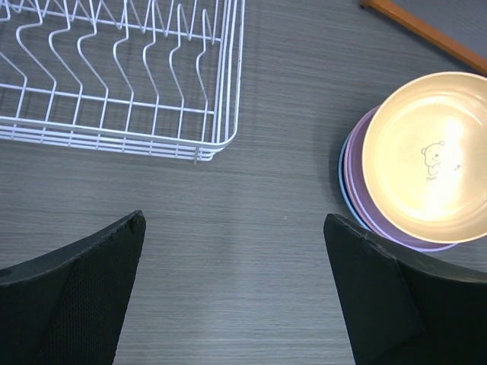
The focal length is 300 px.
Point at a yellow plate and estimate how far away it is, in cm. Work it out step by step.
Position in the image: (424, 151)
Opposite edges: (424, 76), (424, 239)
Apparent span = 239 - 76 = 163 px
Actual span ≈ 18.5 cm
Depth = focal length × actual span / apparent span = 300 × 18.5 / 163 = 34.0 cm
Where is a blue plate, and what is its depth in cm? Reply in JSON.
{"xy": [342, 153], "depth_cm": 38.8}
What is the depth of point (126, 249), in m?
0.12
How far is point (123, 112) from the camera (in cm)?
37.6
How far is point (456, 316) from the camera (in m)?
0.06
